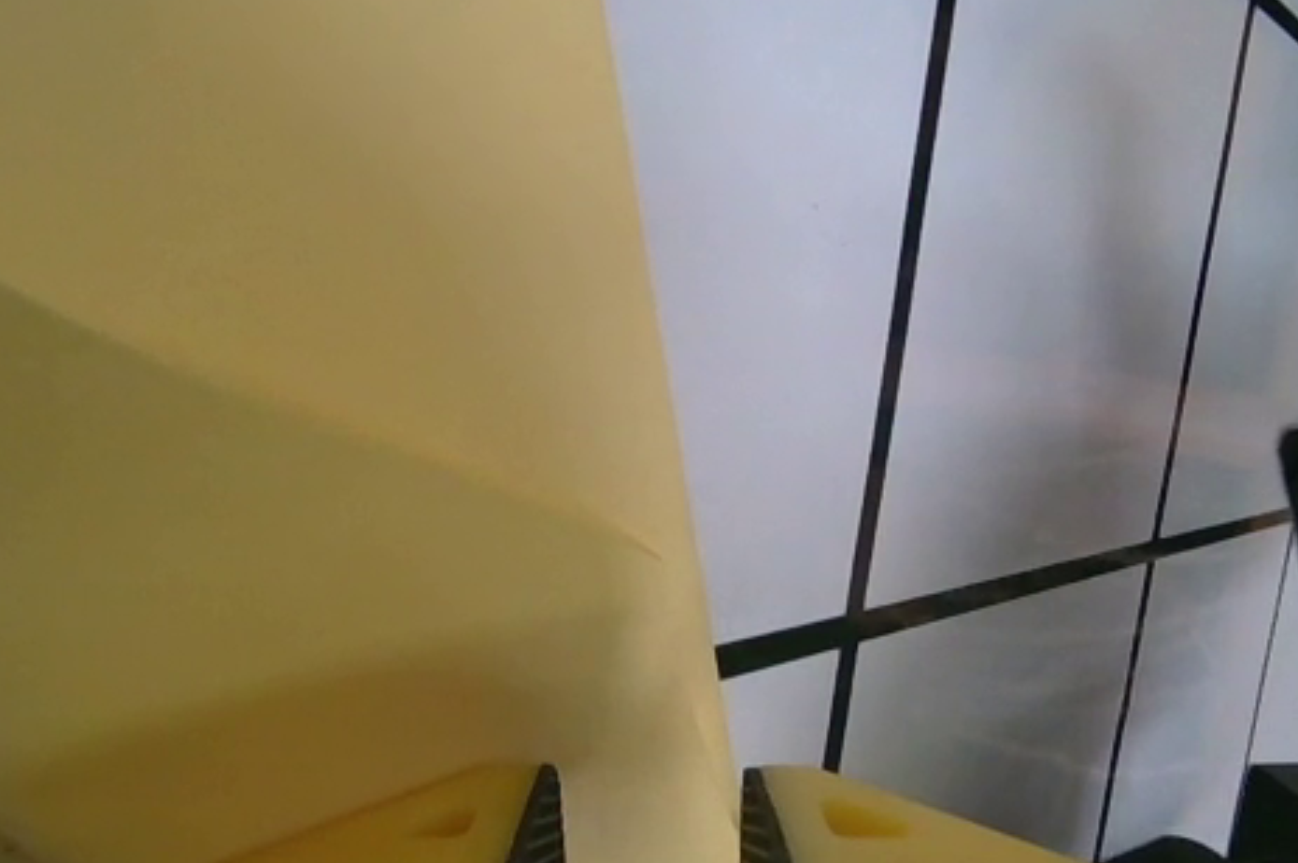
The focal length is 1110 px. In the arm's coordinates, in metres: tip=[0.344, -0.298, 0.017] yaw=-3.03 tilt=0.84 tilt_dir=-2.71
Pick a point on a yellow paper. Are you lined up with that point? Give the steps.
Yellow paper: pixel (211, 488)
Spot straight below the gripper: (594, 783)
Gap right in the image ≈ -0.032 m
Gap up in the image ≈ 0.034 m
Image right, in the arm's axes = (cos(yaw), sin(yaw)) = (cos(-3.03), sin(-3.03)) = (-0.994, -0.111)
Image up, in the arm's axes = (-sin(yaw), cos(yaw)) = (0.111, -0.994)
Move = gap right × image right + gap up × image up = -0.032 × (-0.994, -0.111) + 0.034 × (0.111, -0.994) = (0.036, -0.030) m
Goal = tip + move = (0.344, -0.298) + (0.036, -0.030) = (0.380, -0.328) m
Length of the move = √(0.036² + (-0.030)²) = 0.047 m
Lined up (within 0.02 m)? 0.047 ≥ 0.02, so no
